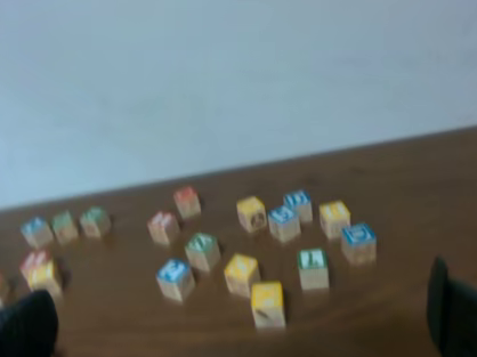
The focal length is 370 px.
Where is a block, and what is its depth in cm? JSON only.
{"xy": [175, 278], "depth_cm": 41.3}
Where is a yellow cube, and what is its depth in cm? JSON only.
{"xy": [251, 209], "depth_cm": 50.0}
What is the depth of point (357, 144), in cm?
65.1
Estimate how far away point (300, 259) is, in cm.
40.6
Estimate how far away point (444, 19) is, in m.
0.55
